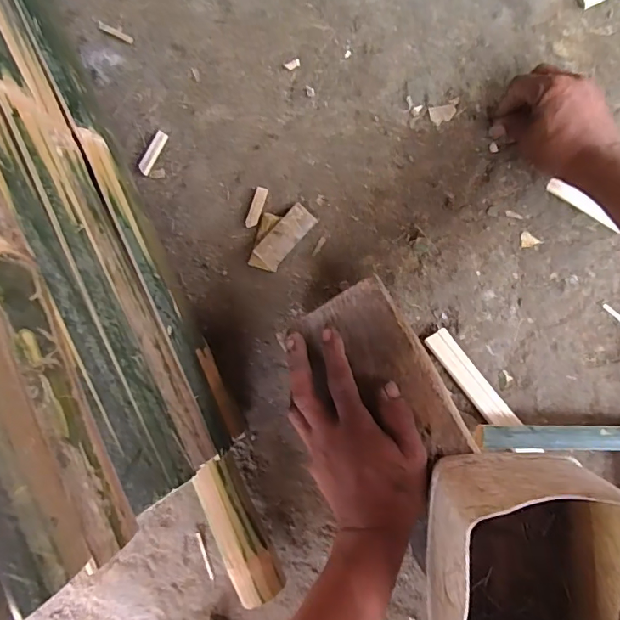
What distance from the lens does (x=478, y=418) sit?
0.480m

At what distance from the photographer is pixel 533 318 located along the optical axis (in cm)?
47.5

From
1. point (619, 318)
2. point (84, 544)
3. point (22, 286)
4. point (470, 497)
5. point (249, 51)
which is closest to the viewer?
point (84, 544)

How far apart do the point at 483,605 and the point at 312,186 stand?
1.385 feet

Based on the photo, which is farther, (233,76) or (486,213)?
(233,76)

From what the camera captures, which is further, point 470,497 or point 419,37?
point 419,37

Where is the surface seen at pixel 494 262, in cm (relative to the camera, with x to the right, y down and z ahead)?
(18.9, -4.8, 48.5)

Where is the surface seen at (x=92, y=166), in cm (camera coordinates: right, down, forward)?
(-19.8, -13.0, 43.1)

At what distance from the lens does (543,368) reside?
0.472 meters

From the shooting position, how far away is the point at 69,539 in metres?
0.208

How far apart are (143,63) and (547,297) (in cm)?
53.0

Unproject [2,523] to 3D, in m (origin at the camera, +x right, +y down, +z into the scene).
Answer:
(-0.120, 0.083, 0.184)

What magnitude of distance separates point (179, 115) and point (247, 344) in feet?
0.916

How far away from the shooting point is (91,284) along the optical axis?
332mm

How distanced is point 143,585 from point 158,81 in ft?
1.931

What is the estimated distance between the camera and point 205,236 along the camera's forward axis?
1.764ft

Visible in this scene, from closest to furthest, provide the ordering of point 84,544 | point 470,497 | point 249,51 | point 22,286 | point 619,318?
point 84,544 < point 22,286 < point 470,497 < point 619,318 < point 249,51

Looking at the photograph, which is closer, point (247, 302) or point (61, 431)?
point (61, 431)

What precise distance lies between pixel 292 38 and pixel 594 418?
51.7 centimetres

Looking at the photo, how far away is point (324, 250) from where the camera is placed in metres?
0.516

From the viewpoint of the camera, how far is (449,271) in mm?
493

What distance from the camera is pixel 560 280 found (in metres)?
0.475

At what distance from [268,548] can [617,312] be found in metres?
0.419
